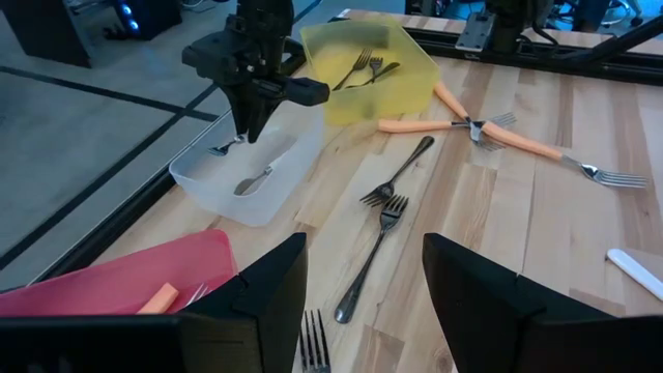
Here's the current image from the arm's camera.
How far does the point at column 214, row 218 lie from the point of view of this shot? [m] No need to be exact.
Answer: about 0.42 m
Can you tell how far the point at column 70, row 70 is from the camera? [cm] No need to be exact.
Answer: about 265 cm
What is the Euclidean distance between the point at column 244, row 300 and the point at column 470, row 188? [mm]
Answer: about 411 mm
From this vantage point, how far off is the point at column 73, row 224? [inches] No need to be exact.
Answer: about 62 in
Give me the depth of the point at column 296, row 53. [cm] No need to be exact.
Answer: about 67 cm
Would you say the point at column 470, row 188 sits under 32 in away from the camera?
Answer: yes
